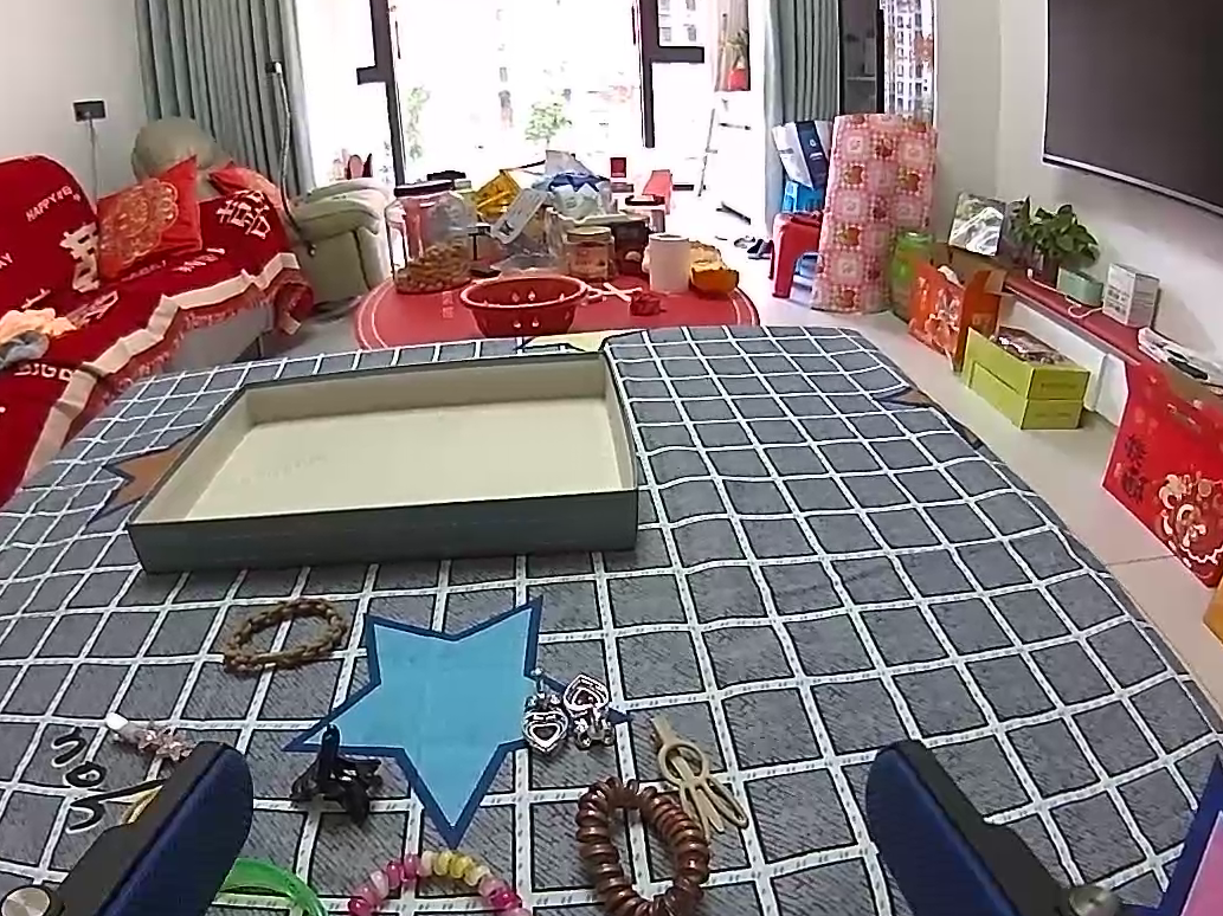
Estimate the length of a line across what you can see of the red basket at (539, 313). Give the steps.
Actual span ≈ 15.4 cm
Opposite edges: (470, 310), (582, 300)
Apparent span = √((582 − 470)² + (310 − 300)²) = 112 px
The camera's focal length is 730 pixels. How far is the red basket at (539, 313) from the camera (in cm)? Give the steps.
Distance from the camera = focal length × actual span ÷ apparent span = 730 × 15.4 ÷ 112 = 100.4 cm
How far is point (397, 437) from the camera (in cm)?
50.5
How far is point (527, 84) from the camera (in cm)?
410.4
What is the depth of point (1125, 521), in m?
1.34
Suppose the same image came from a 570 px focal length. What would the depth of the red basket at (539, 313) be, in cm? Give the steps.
Distance from the camera = focal length × actual span ÷ apparent span = 570 × 15.4 ÷ 112 = 78.4 cm
